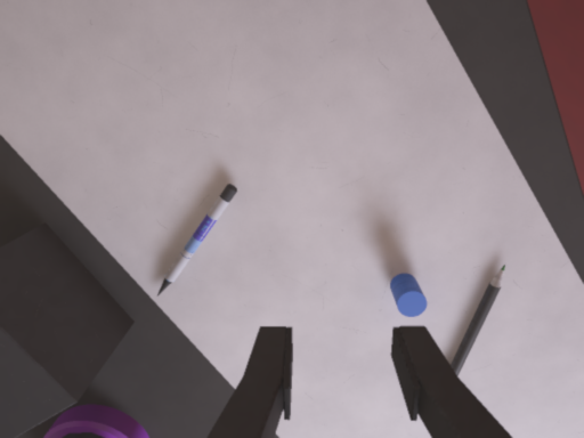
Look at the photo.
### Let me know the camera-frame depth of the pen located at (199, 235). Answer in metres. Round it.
Roughly 0.28 metres from the viewpoint.

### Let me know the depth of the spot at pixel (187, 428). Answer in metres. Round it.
Roughly 0.35 metres from the viewpoint.

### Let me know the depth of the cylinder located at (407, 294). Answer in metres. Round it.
Roughly 0.27 metres from the viewpoint.

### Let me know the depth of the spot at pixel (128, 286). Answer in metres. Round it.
Roughly 0.31 metres from the viewpoint.

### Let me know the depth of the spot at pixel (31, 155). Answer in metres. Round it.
Roughly 0.28 metres from the viewpoint.

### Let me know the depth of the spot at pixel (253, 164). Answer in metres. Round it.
Roughly 0.27 metres from the viewpoint.

